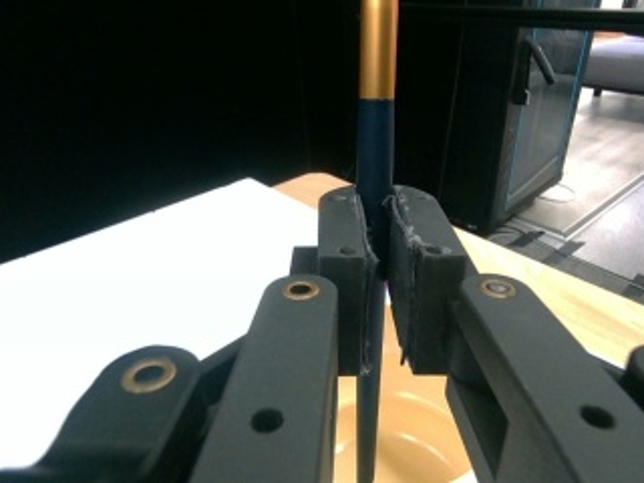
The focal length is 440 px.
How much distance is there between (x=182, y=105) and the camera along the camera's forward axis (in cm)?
89.0

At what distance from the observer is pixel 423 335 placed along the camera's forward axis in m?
0.081

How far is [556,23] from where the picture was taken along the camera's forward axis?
0.887 m

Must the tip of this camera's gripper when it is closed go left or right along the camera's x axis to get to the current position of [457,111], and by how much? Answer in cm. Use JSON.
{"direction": "right", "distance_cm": 41.8}

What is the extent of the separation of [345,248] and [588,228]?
1932mm

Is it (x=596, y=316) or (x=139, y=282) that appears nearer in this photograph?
(x=596, y=316)

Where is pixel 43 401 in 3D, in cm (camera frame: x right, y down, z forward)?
(-16.9, 9.8, 27.6)

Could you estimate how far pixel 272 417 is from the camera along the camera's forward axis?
5.1cm

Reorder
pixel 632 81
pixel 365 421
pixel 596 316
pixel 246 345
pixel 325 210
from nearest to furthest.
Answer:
pixel 246 345 → pixel 325 210 → pixel 365 421 → pixel 596 316 → pixel 632 81

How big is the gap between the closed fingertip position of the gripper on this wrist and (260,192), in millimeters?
407

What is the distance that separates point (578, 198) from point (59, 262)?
2059mm

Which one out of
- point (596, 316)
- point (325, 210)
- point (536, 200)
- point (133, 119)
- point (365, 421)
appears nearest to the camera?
point (325, 210)

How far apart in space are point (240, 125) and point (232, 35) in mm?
189

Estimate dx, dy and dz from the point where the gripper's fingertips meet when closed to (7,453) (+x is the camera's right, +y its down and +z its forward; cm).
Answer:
(-18.6, 10.9, 13.5)

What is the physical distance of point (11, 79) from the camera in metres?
0.678

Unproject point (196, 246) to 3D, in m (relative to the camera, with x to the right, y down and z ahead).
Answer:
(-0.117, 0.005, 0.417)

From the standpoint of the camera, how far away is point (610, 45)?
2.676 meters

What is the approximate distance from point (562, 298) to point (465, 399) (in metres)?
0.321

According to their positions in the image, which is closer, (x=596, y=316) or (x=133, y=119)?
(x=596, y=316)

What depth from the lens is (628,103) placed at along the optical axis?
308.1cm

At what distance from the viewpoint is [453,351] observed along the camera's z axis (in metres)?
0.077

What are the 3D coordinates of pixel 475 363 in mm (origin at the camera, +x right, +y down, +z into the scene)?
(26, 20, 71)

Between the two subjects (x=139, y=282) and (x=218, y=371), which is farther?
(x=139, y=282)

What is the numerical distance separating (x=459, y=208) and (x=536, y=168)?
0.473 m

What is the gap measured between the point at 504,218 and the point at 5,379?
5.453ft

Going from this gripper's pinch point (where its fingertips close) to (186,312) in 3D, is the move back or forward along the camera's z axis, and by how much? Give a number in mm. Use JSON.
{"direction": "forward", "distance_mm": 224}

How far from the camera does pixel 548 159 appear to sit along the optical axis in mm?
1819
